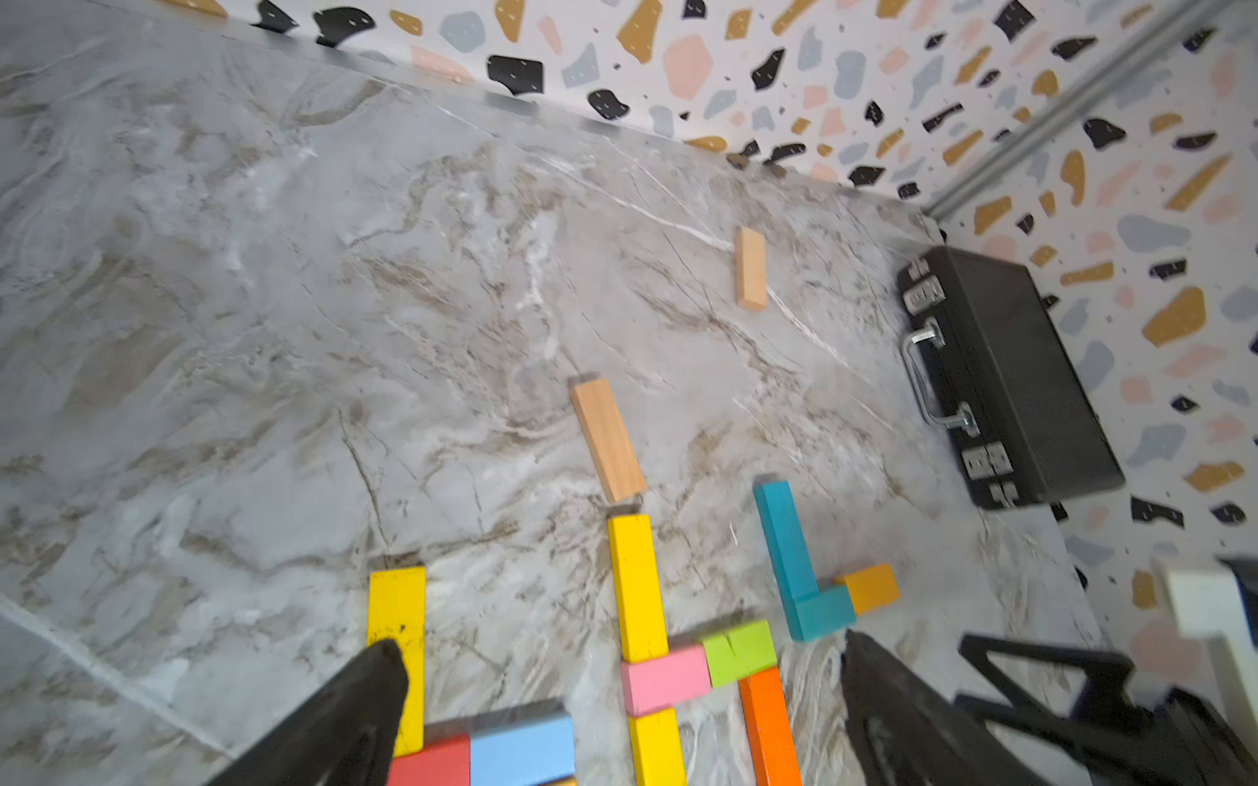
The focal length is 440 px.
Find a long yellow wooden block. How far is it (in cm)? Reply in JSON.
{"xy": [652, 729], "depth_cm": 28.4}
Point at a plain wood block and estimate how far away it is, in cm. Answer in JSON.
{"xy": [600, 418], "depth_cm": 34.0}
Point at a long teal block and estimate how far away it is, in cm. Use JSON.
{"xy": [780, 519], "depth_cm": 37.5}
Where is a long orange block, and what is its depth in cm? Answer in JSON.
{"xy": [770, 738], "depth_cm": 31.2}
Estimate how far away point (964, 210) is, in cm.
67.9
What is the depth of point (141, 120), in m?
0.299
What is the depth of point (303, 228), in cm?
31.6
